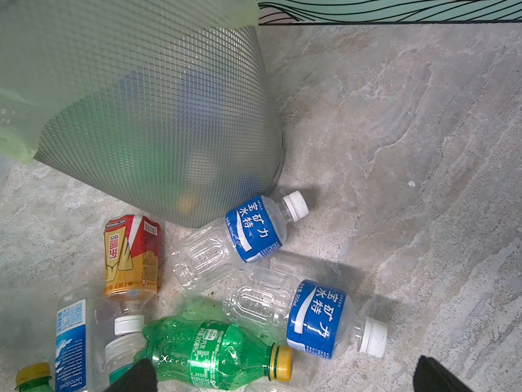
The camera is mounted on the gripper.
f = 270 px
If the robot finishes with the green bottle seen at (210, 354) and moves on to the blue-labelled bottle seen at (303, 312), is its sideways motion in the image to the right or left?
A) right B) left
Answer: A)
Does nudging the green bottle seen at (210, 354) toward the left edge of the picture mean closing in on the blue-labelled bottle seen at (303, 312) sideways?
A) yes B) no
Answer: B)
